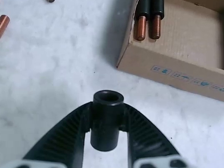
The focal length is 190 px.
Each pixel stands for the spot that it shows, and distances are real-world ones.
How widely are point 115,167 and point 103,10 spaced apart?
18.3 centimetres

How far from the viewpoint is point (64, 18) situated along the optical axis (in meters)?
0.224

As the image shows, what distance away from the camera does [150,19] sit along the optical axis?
23.7 cm

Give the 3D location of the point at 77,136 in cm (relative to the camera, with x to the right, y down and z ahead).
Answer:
(-1.7, 2.6, 9.6)

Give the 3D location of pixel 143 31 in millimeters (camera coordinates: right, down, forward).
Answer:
(38, -64, 222)

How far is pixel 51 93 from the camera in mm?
187

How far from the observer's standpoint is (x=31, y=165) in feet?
0.243

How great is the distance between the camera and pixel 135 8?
0.603 feet

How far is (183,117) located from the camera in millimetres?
203

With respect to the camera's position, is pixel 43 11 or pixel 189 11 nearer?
pixel 43 11

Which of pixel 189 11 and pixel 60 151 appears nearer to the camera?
pixel 60 151

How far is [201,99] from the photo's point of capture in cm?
21.6

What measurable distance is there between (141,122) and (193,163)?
0.374 ft

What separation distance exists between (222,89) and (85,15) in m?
0.179

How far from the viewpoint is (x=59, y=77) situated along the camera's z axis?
0.195 meters

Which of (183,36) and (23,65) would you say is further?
(183,36)

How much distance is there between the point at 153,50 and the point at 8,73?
0.467 feet
